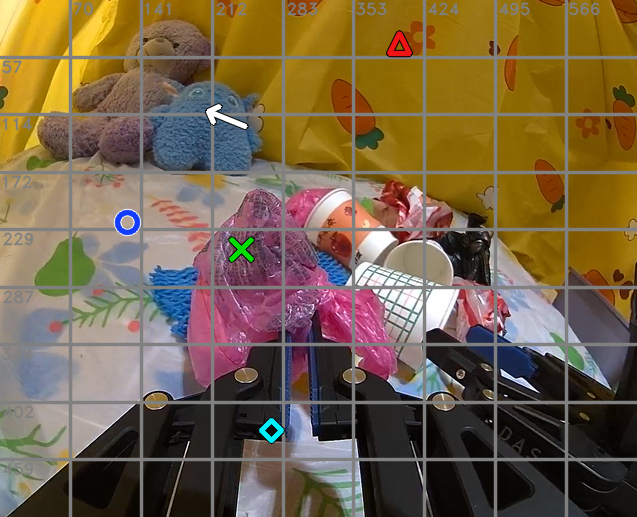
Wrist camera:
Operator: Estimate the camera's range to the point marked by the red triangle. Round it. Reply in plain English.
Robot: Approximately 0.46 m.
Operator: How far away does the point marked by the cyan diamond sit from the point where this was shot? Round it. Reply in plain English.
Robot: The camera is 0.06 m from the point marked by the cyan diamond.
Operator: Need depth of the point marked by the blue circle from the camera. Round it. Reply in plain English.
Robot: Around 0.25 m.
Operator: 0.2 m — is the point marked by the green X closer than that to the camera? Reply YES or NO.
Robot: YES.
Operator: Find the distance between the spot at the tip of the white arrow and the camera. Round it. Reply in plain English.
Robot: Estimated at 0.39 m.
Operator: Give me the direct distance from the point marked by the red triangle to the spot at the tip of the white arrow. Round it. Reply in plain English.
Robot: Around 0.41 m, point to point.
